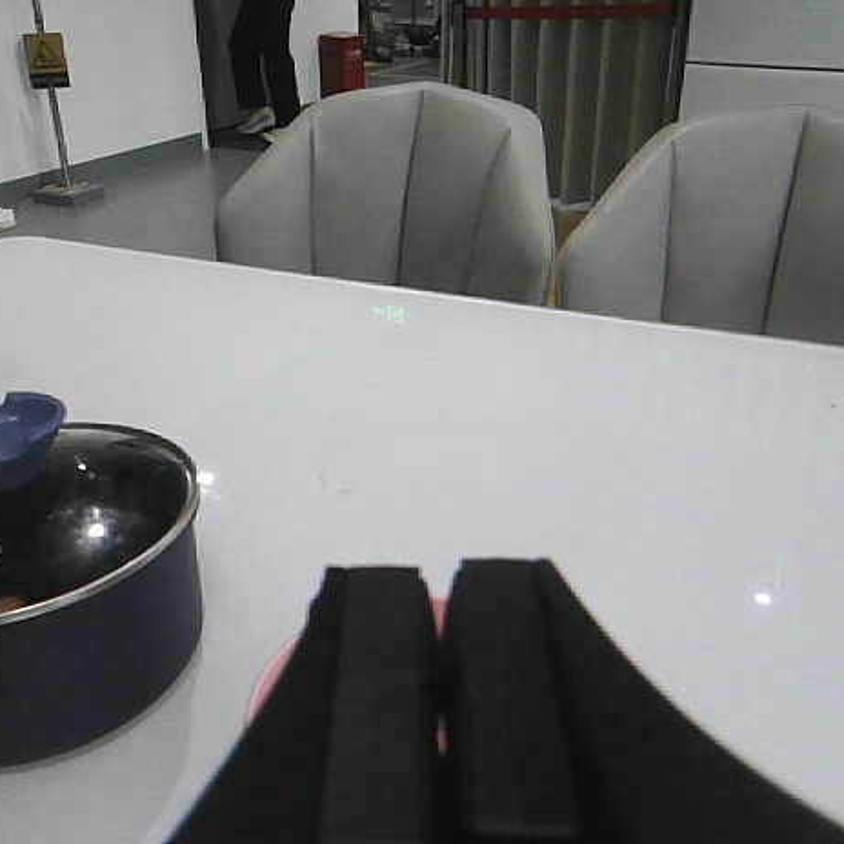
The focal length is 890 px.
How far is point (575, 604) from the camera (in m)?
0.107
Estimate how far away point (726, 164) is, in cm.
109.9
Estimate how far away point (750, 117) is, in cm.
110.9
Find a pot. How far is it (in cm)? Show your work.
Location: (20, 588)
Endpoints: (21, 393), (21, 763)
Size in the image = 763 - 393 = 370 px
Physical size: about 16.6 cm
Distance from the camera = focal length * physical size / size in the image = 890 * 16.6 / 370 = 39.9 cm
